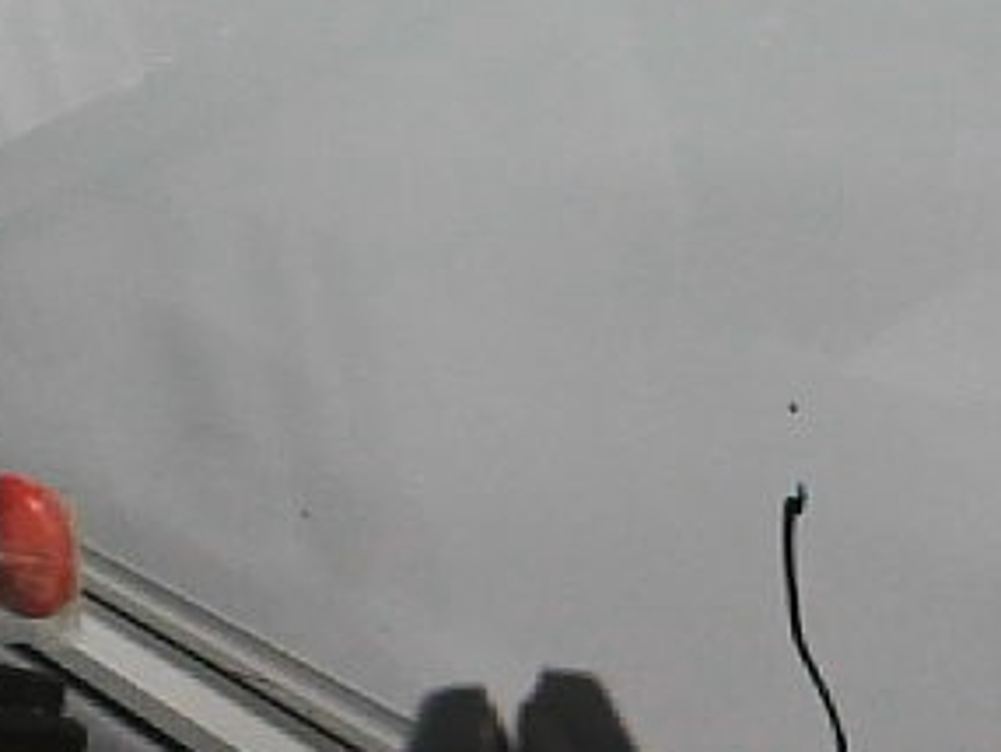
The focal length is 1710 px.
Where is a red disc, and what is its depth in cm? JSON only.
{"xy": [36, 540], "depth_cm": 31.9}
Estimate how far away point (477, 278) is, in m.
0.333
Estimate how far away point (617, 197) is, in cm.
29.2
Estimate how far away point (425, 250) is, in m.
0.342
